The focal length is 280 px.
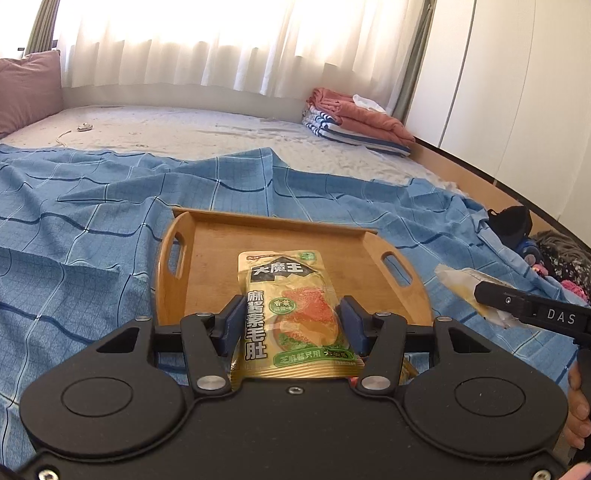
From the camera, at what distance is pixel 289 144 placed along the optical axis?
1103 millimetres

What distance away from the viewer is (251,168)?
0.63 meters

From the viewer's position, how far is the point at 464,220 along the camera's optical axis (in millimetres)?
712

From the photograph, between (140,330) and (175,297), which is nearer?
(140,330)

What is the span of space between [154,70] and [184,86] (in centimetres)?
21.5

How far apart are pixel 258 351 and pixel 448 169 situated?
144.0 centimetres

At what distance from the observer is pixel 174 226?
0.36 metres

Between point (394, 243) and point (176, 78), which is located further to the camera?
point (176, 78)

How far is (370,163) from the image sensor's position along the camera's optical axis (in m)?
1.12

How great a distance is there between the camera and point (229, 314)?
0.369 ft

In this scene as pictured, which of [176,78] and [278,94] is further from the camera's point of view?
[278,94]

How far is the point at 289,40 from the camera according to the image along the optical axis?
1313 millimetres

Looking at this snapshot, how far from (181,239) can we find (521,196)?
123.6 cm

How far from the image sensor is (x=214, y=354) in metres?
0.07

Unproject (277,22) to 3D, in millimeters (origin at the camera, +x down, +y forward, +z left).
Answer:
(-1219, 1230, 101)

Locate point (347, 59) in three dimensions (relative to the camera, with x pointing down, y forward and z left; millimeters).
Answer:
(-1144, 1493, -333)

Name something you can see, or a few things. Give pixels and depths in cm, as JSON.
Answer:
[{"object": "mattress", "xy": [85, 127], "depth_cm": 79.2}, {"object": "blue sheet", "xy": [71, 222], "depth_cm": 32.9}, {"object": "gold snack pouch", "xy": [286, 297], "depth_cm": 15.2}, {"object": "wooden tray", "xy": [211, 256], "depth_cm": 37.7}]

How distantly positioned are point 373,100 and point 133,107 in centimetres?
149.9
